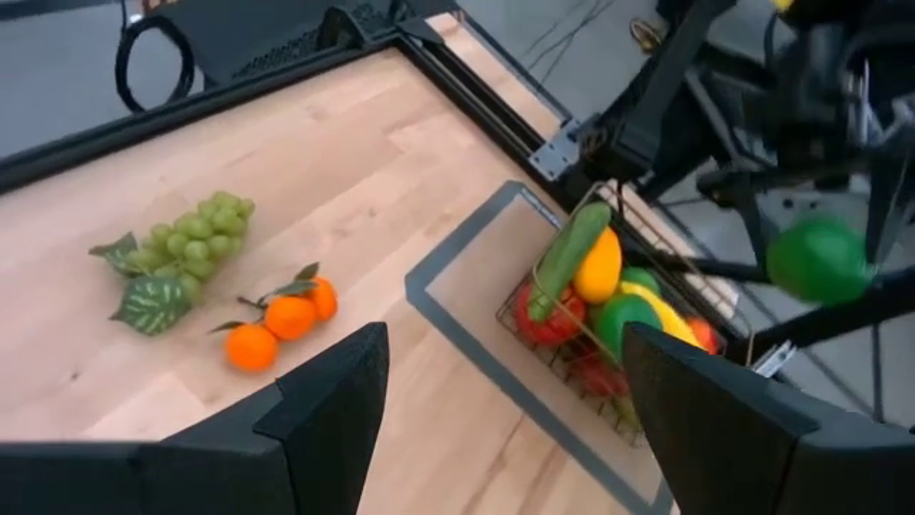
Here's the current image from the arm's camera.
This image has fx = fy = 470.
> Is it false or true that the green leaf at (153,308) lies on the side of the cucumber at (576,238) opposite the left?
false
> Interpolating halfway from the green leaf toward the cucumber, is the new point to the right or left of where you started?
right
